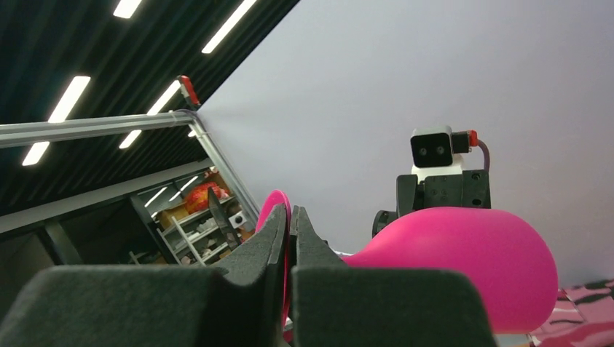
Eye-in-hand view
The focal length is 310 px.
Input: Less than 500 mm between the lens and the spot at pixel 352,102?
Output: No.
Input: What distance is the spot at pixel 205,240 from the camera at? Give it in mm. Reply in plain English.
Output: The z-distance from the camera to the spot at pixel 205,240 is 4497 mm.
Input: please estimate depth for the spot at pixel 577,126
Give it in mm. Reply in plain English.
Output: The range from the camera to the spot at pixel 577,126 is 596 mm.
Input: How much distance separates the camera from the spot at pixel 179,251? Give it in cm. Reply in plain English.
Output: The spot at pixel 179,251 sits 431.9 cm from the camera.
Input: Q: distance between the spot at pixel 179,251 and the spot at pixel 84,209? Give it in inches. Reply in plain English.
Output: The segment joining the spot at pixel 179,251 and the spot at pixel 84,209 has a length of 51.3 in.
